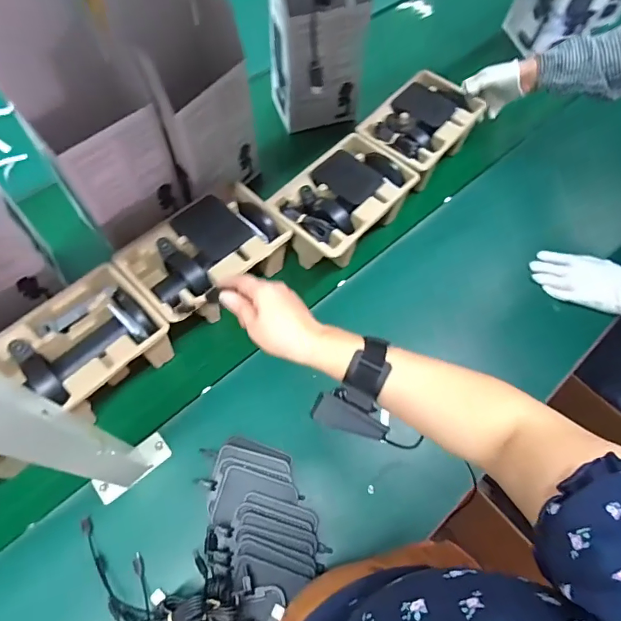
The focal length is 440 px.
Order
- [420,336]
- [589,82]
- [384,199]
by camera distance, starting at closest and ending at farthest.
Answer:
[384,199]
[589,82]
[420,336]

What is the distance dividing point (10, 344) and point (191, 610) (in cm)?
38.7

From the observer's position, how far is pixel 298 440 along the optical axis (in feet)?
2.28

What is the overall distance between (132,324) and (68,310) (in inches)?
3.48

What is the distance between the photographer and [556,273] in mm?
729

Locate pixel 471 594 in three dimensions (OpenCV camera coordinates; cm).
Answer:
(8.3, 14.6, 22.4)

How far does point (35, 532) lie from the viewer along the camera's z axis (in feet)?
1.87

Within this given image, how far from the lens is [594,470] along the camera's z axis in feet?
0.80

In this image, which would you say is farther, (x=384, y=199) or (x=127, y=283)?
(x=384, y=199)

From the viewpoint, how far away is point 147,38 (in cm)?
51.8

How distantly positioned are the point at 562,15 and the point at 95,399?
1224 mm

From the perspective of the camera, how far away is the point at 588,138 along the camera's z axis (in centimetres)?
105.9

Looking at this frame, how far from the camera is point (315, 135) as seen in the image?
3.321ft

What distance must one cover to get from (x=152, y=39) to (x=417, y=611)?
0.61m

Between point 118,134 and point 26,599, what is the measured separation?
69.2 centimetres

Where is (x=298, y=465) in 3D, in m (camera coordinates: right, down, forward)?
(-0.019, 0.246, 0.690)

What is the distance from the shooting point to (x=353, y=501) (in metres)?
0.67

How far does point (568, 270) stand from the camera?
72.4 centimetres

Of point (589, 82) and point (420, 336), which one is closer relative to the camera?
point (589, 82)

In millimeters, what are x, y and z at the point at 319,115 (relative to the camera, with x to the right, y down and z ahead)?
(18, -394, 877)

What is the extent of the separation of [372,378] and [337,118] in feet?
2.32

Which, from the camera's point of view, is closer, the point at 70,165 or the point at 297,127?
the point at 70,165

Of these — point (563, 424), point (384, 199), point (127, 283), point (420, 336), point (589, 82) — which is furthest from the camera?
point (420, 336)
